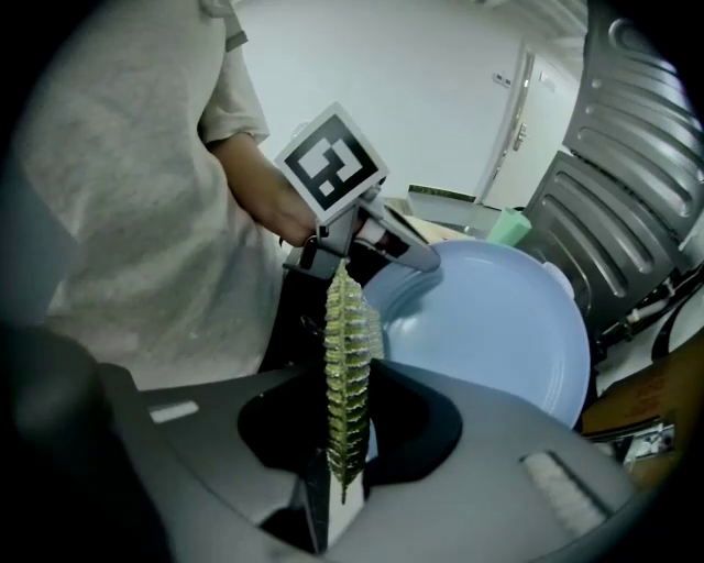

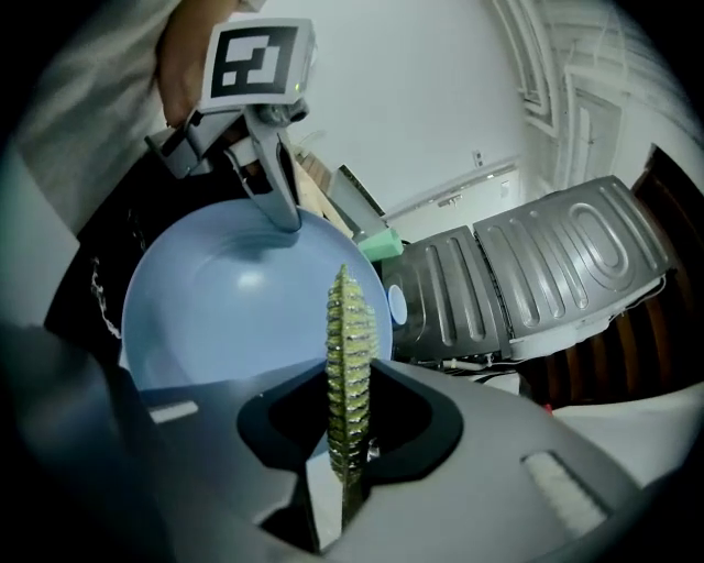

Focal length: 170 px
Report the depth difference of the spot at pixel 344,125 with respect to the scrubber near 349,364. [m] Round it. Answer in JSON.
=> {"result_m": 1.3}
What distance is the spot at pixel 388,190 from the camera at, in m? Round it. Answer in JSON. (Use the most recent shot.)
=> {"result_m": 2.0}
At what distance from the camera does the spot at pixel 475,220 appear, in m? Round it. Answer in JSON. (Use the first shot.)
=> {"result_m": 1.7}
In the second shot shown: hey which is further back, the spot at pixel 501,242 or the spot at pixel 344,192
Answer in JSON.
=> {"result": "spot at pixel 344,192"}
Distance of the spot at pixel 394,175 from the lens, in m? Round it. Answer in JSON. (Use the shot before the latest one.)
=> {"result_m": 1.7}
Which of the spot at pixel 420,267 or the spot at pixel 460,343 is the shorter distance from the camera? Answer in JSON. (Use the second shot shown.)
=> {"result": "spot at pixel 460,343"}
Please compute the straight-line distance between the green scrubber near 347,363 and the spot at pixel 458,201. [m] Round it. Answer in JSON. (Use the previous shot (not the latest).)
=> {"result_m": 2.4}
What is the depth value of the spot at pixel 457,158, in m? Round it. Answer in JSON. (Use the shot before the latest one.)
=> {"result_m": 1.4}
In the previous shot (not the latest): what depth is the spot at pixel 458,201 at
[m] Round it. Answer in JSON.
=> {"result_m": 1.8}
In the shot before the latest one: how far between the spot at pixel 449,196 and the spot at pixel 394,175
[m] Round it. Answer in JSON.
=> {"result_m": 0.8}
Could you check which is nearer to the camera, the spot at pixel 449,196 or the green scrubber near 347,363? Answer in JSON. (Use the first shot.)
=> {"result": "green scrubber near 347,363"}
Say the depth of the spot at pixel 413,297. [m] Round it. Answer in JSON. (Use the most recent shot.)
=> {"result_m": 0.6}
